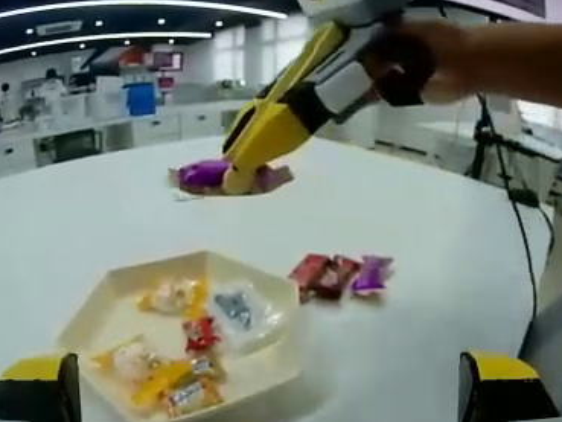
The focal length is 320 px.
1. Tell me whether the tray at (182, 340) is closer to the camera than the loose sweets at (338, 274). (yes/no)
Yes
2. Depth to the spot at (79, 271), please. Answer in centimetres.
35.0 cm from the camera.
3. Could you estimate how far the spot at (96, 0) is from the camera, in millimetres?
Around 3756 mm.
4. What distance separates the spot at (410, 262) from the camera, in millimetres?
Close to 415 mm.
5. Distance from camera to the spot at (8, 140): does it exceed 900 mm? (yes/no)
Yes
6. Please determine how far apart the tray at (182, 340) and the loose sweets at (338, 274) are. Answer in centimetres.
approx 18.7 cm
